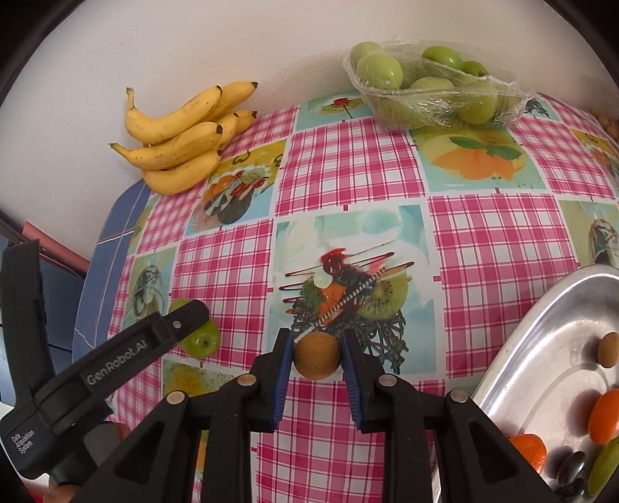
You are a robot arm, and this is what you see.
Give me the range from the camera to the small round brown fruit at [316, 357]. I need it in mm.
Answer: 111 millimeters
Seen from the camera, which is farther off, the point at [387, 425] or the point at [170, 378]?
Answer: the point at [170, 378]
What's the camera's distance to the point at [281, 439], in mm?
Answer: 134 millimeters
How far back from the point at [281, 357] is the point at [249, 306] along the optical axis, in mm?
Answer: 84 millimeters
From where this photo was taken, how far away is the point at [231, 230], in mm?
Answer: 215 millimeters
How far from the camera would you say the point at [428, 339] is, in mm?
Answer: 127 millimeters
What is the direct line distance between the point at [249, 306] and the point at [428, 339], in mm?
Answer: 130 millimeters
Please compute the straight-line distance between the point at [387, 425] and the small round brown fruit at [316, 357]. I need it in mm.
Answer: 52 millimeters
